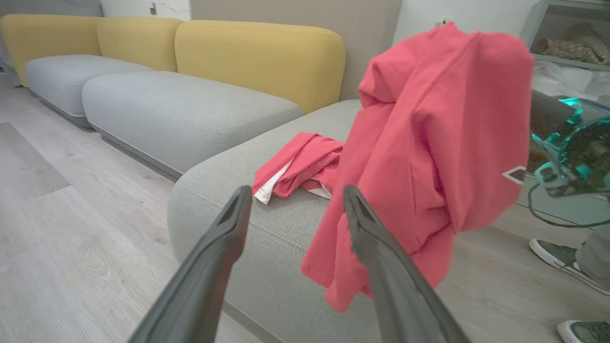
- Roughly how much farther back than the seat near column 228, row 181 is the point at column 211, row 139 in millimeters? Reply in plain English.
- The point at column 211, row 139 is 308 mm farther back.
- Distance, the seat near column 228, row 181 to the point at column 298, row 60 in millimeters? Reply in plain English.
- Estimated: 859 mm.
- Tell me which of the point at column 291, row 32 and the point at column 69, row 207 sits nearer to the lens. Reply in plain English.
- I'd say the point at column 69, row 207.
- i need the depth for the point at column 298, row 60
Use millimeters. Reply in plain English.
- Approximately 1139 mm.
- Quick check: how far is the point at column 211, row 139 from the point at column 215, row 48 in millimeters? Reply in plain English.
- My estimate is 888 mm.
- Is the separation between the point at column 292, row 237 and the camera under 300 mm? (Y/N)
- N
